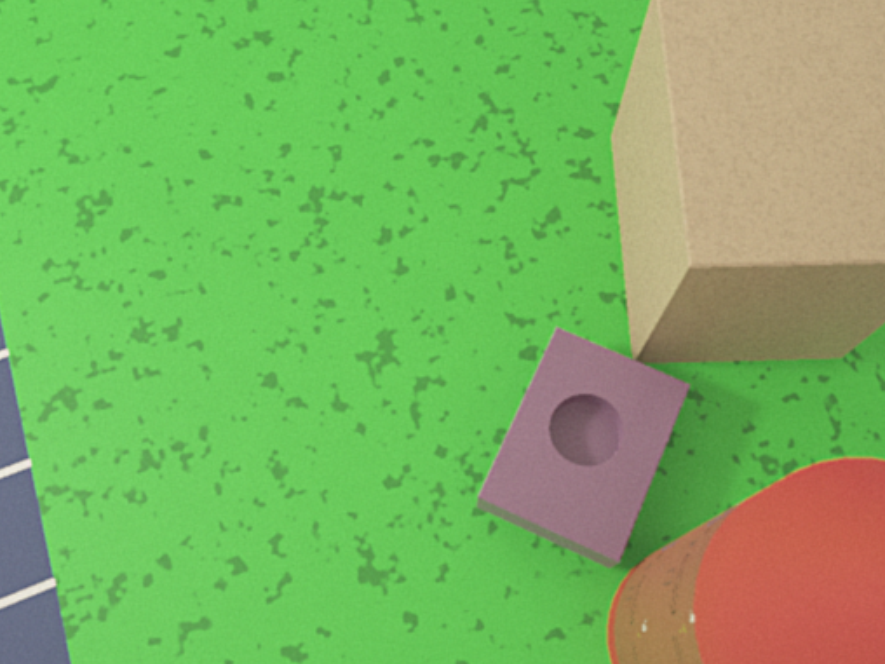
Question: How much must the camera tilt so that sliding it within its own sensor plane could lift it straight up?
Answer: About 69 degrees

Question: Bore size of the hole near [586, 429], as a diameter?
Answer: About 2.5cm

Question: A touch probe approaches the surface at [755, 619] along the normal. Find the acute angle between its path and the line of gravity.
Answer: About 65 degrees

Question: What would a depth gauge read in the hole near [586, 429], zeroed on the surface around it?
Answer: About 0.9cm

